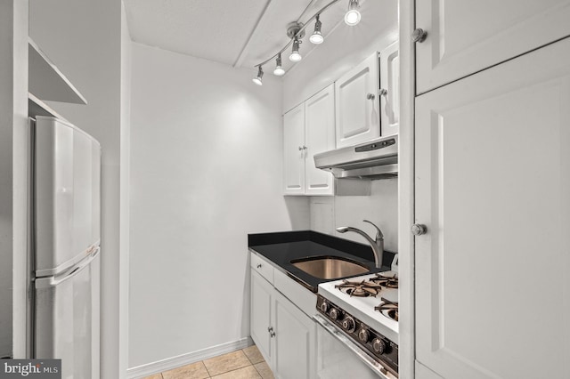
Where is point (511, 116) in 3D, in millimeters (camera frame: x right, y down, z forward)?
(500, -160, 571)

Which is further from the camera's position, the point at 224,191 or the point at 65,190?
the point at 224,191

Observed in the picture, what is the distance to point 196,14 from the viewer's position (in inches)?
66.7

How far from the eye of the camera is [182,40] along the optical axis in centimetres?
198

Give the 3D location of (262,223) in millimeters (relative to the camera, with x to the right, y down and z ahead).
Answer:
(-218, 329, 2480)

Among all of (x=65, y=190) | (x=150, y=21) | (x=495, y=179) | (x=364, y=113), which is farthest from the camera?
(x=150, y=21)

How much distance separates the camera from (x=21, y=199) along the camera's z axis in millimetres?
739

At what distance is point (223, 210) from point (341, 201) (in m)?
1.05

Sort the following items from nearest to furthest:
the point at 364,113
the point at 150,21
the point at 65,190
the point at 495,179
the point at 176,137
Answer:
the point at 495,179
the point at 65,190
the point at 364,113
the point at 150,21
the point at 176,137

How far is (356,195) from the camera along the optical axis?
189cm

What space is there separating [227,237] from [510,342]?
204 centimetres

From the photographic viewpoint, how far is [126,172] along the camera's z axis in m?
1.82

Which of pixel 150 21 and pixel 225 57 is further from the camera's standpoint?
pixel 225 57

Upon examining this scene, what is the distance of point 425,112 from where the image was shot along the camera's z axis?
761 millimetres

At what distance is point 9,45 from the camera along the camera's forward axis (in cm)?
68

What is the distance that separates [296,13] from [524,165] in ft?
5.35

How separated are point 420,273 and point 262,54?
2.06 meters

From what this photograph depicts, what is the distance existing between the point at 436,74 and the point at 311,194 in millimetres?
1436

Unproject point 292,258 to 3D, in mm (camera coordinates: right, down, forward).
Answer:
(58, 525, 1968)

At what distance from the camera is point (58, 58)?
4.76ft

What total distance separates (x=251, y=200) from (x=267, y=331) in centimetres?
110

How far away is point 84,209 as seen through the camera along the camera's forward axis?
1105 millimetres

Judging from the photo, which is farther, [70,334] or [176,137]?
[176,137]
